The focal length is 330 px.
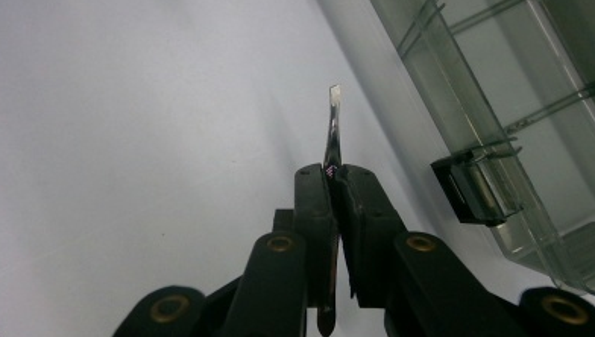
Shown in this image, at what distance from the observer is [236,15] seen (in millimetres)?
144

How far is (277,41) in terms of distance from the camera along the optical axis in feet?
0.468

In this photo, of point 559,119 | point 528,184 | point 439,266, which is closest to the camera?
point 439,266

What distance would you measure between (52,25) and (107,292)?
0.119m

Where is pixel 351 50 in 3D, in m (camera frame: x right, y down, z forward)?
(0.023, -0.050, 0.141)

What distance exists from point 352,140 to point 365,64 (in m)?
0.033

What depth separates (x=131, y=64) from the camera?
0.475ft

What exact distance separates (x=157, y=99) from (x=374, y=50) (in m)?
0.095

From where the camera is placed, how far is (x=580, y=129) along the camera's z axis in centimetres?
13.4

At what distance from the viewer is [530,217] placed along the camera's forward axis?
0.097 metres

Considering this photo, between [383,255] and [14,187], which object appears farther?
[14,187]

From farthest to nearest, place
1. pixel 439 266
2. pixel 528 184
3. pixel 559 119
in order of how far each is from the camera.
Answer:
pixel 559 119, pixel 528 184, pixel 439 266

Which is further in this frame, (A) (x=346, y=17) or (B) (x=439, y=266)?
(A) (x=346, y=17)

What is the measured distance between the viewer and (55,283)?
14.0 cm

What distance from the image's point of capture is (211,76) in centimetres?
14.3

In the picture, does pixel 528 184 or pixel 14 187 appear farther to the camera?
pixel 14 187

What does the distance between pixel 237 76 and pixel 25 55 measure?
0.094m

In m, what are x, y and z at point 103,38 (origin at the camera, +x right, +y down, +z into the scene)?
(-0.085, -0.057, 0.146)

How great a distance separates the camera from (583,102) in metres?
0.134

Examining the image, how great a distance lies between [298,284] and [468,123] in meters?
0.081

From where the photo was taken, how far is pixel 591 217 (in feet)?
0.430

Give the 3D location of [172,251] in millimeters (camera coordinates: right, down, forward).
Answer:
(-52, 35, 139)

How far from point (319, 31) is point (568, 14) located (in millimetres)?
98
